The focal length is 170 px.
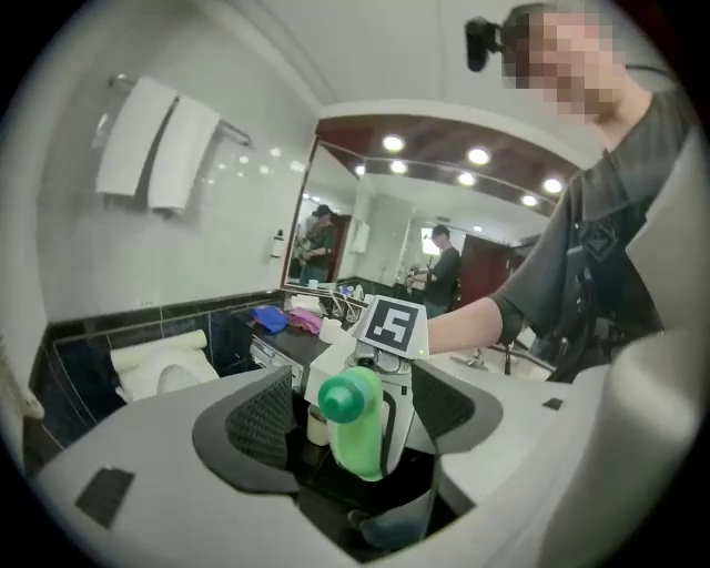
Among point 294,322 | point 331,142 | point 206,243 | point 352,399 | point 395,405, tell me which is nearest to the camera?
point 352,399

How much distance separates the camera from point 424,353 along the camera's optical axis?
161mm

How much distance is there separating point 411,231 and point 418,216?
0.816ft

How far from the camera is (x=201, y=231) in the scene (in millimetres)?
533

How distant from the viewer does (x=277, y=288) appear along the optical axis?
1074 millimetres

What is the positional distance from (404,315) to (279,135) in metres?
1.055

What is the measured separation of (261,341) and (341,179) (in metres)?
1.208

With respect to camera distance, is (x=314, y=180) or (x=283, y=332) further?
(x=314, y=180)

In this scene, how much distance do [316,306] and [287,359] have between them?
0.479 metres

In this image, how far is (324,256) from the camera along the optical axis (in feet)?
4.142

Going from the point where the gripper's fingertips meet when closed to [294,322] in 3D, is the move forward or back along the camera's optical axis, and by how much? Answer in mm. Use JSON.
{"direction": "forward", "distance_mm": 746}

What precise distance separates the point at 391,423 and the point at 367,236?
8.014 ft

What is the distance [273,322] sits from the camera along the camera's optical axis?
2.516 ft

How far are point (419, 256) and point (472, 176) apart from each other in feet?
5.076

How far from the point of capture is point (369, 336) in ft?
0.612

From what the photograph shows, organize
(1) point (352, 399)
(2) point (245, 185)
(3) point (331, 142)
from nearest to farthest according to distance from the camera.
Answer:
1. (1) point (352, 399)
2. (2) point (245, 185)
3. (3) point (331, 142)

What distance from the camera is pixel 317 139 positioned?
3.030ft

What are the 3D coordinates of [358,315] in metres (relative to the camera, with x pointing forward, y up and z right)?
(1.147, -0.237, 0.046)

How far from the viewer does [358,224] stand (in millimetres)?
2151

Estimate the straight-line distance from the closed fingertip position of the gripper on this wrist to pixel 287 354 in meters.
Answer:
0.665

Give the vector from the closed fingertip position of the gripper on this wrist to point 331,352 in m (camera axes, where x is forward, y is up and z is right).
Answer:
(0.611, -0.266, -0.103)

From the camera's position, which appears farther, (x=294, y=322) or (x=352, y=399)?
(x=294, y=322)

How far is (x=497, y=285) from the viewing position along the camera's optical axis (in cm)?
187.6

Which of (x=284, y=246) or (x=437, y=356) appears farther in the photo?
(x=284, y=246)

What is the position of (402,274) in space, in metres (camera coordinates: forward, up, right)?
(2.416, 0.104, 0.738)

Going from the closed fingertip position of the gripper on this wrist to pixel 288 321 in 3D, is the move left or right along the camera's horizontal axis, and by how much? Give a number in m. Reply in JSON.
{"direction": "left", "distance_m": 0.348}

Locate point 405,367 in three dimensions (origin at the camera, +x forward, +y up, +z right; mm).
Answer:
(172, -97, 60)
